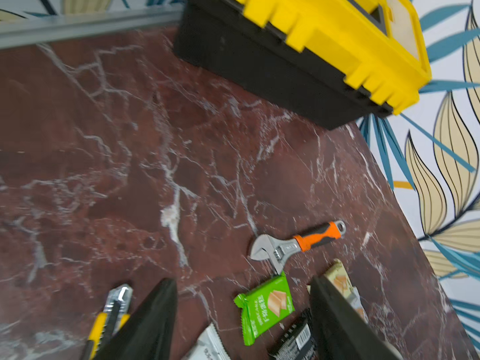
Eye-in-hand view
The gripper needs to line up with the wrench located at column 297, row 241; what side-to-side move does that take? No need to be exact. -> Something like 3 in to the right.
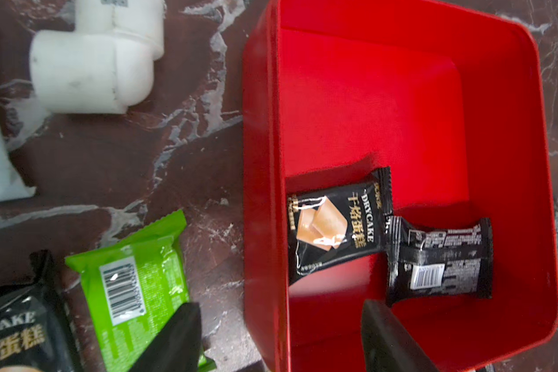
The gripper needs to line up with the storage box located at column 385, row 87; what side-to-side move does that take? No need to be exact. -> Something like 3 in to the right.
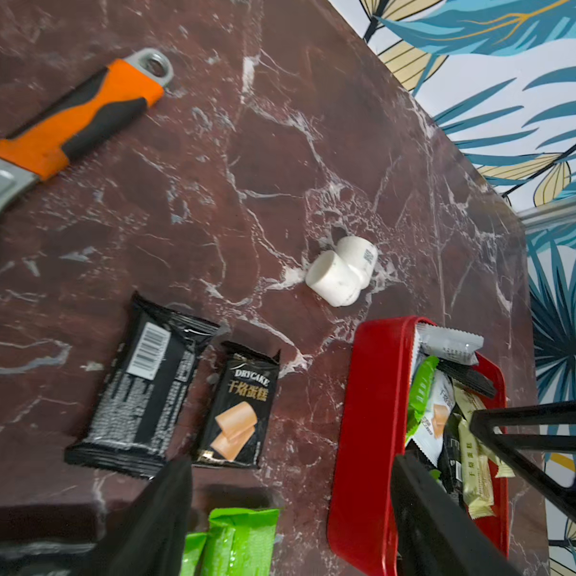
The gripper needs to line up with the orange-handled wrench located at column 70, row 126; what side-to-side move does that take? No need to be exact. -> Something like 5 in to the left.
